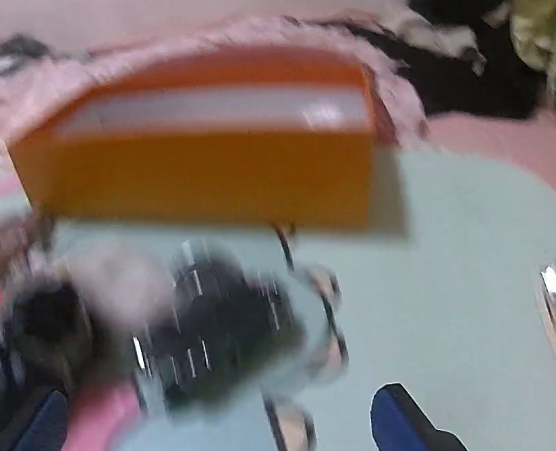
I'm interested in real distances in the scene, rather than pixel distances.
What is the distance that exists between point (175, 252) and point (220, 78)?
6.26 inches

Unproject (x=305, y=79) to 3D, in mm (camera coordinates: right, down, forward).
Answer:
(23, -113, 311)

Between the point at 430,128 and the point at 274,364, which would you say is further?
the point at 430,128

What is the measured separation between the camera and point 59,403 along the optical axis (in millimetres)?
93

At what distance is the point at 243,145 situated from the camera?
0.215m

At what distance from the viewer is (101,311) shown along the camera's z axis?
165 millimetres

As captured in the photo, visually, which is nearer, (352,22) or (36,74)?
(36,74)

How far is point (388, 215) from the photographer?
0.259 meters

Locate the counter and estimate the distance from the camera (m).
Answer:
[457,290], 0.203 m

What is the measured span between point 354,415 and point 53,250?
0.698 ft

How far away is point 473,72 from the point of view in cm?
94.1

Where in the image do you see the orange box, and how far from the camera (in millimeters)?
[206,168], 226 millimeters

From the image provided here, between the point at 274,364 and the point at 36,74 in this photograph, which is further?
the point at 36,74

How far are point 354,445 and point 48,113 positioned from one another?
0.313 metres

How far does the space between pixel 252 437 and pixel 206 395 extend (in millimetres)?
28

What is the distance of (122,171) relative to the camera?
23.5cm

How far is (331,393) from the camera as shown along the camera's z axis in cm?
16.0

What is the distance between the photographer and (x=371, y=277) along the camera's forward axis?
0.214m

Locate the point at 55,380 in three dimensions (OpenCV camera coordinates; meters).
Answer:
(-0.086, 0.060, 0.138)
